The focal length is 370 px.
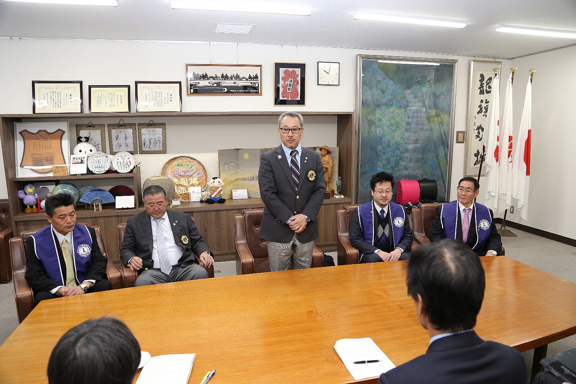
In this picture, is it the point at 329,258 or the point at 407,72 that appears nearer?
the point at 329,258

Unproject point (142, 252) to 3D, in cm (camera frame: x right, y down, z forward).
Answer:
(-113, 47, 284)

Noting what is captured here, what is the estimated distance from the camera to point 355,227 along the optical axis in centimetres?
319

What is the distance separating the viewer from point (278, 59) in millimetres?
4727

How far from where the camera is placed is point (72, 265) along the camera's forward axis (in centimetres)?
259

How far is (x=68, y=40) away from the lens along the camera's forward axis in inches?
167

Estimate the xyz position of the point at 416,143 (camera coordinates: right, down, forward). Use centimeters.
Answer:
(187, -70, 536)

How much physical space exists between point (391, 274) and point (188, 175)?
126 inches

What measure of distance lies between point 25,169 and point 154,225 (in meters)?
2.40

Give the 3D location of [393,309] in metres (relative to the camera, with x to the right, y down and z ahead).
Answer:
(0.54, 0.59, 1.86)

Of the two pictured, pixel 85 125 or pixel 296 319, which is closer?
pixel 296 319

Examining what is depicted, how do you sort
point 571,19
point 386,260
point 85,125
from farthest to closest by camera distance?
1. point 85,125
2. point 571,19
3. point 386,260

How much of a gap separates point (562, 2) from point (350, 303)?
11.1 feet

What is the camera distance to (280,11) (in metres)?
3.36

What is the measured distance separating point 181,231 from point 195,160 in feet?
6.64

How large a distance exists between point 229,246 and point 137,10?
8.84 ft

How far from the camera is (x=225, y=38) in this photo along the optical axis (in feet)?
14.3

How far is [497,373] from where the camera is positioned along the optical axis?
3.01 feet

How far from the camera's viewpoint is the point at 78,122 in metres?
4.47

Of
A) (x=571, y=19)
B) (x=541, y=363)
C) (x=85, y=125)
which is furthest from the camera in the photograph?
(x=85, y=125)

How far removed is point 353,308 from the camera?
1868 mm

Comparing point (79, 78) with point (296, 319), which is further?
point (79, 78)

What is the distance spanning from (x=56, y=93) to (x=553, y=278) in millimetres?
5049
